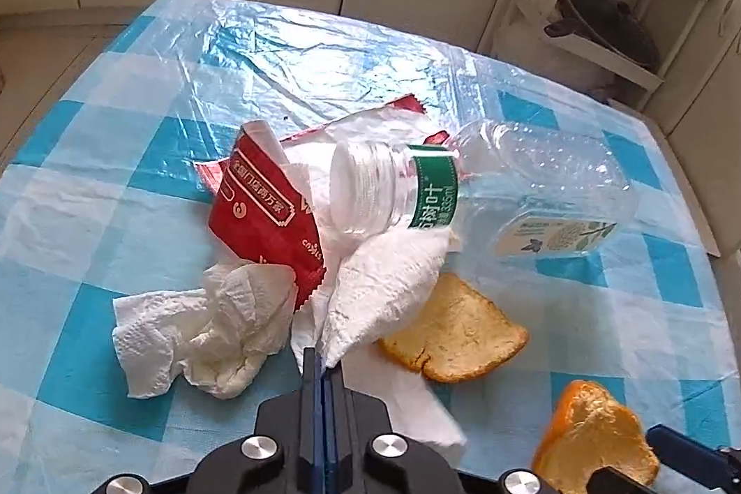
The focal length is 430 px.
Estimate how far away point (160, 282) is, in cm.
17.6
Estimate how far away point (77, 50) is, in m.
0.95
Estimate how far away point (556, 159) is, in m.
0.18
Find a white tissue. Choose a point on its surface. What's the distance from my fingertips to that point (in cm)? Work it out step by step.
Where the fingertips would meet: at (311, 363), depth: about 13.1 cm
White tissue: at (215, 335), depth: about 15.1 cm
Forward = object depth - fingertip depth = 15.1 - 13.1 = 2.0 cm
Right of the fingertips: about -3.4 cm
Down from the fingertips: about -0.5 cm
Total distance = sqrt(forward^2 + right^2 + down^2) = sqrt(2.0^2 + (-3.4)^2 + (-0.5)^2) = 4.0 cm
